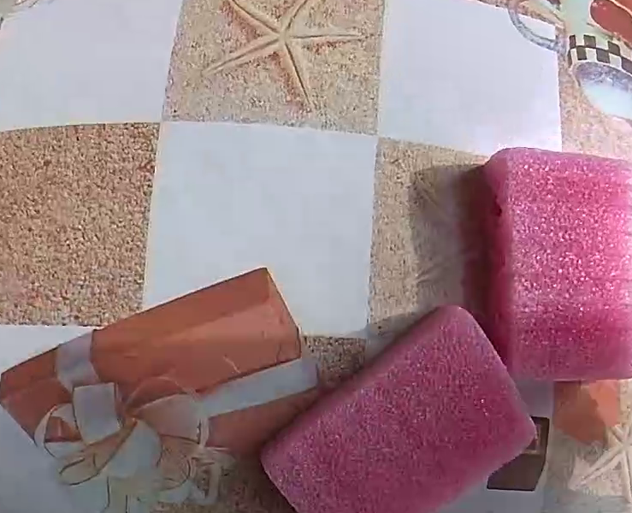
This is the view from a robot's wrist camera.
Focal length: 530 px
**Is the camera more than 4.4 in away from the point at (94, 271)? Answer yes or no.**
yes

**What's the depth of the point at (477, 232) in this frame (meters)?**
0.158

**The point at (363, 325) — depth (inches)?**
5.9

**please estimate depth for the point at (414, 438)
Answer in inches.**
5.0

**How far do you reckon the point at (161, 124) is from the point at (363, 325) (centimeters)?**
8.6

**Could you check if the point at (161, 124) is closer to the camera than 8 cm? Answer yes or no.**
no

